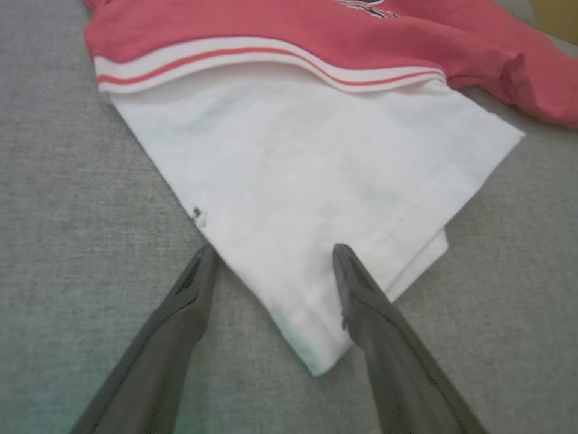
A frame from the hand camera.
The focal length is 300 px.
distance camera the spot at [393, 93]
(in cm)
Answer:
14.7 cm.
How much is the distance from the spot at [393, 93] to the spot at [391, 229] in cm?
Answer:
7.4 cm.
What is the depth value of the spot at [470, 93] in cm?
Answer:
18.2 cm.
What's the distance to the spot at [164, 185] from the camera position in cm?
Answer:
10.0 cm.
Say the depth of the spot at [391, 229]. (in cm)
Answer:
11.4 cm.
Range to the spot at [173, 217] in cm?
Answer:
9.6 cm.
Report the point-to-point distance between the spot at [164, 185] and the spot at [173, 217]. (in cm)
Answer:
1.3 cm.
